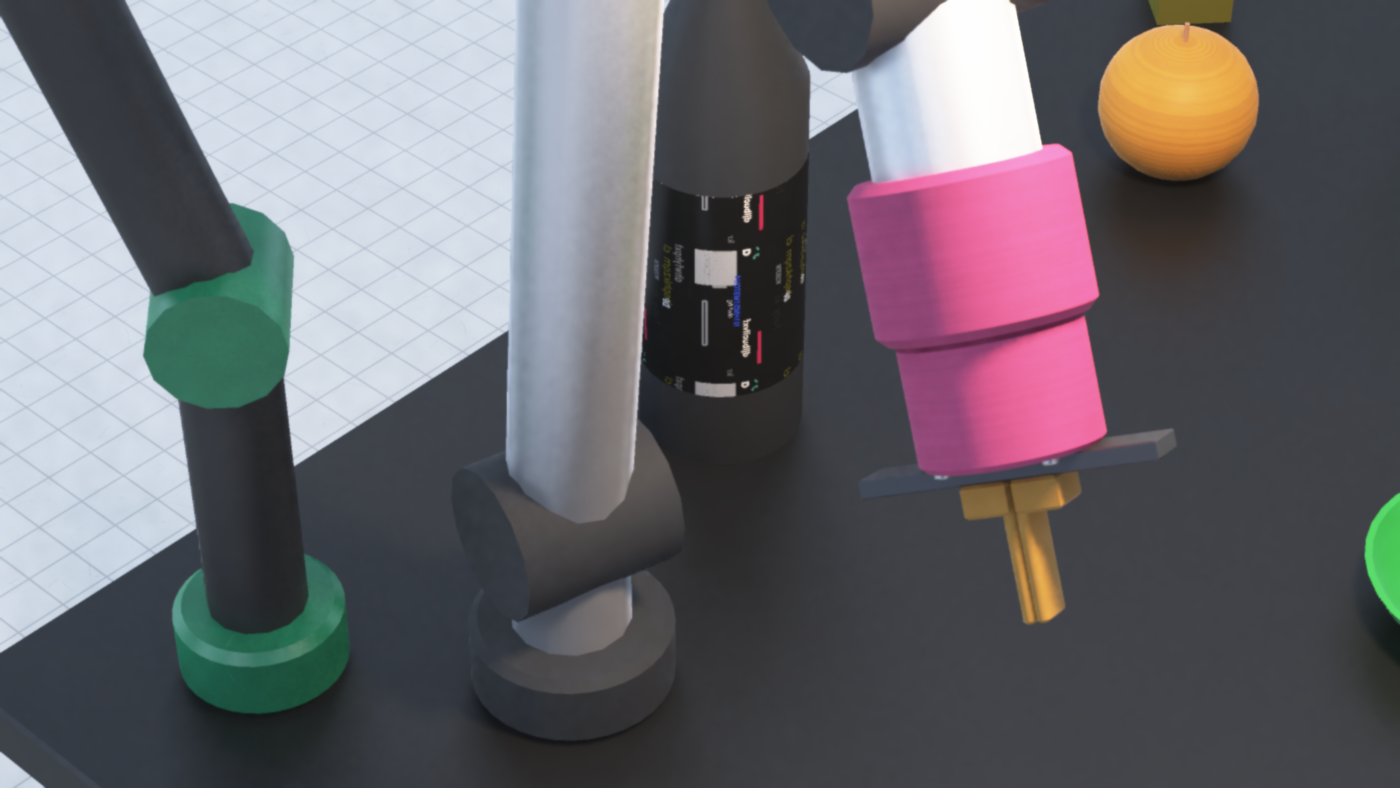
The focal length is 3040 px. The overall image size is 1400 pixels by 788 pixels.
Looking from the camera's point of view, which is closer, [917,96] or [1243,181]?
[917,96]

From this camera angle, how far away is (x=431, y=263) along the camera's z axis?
2746 mm

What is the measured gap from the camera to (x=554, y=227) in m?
1.089

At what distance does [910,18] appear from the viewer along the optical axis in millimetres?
866

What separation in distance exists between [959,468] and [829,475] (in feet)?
1.639

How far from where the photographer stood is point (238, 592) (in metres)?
1.241

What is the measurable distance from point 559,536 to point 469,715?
11.6cm

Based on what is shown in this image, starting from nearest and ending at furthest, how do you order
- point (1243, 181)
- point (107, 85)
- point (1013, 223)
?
point (1013, 223), point (107, 85), point (1243, 181)

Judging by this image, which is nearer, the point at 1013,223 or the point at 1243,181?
the point at 1013,223

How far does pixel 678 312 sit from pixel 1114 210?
0.303 meters

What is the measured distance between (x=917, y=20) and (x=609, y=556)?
392 mm

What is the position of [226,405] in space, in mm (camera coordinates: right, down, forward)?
(-182, 4, 1167)

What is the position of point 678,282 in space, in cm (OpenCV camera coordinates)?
(-0.9, -4.9, 133.2)

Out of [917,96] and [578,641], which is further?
[578,641]

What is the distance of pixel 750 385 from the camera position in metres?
1.366

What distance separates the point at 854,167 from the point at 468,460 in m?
0.297

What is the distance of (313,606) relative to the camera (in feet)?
4.163

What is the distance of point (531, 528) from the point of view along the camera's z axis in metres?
1.189

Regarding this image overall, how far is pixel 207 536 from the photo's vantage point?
1.229m

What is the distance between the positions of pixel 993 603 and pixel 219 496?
1.118 ft

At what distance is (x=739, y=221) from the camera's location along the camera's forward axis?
4.284ft

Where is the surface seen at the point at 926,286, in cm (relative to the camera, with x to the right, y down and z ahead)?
(6.5, -3.1, 87.5)

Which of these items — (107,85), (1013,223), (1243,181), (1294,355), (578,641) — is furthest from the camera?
(1243,181)
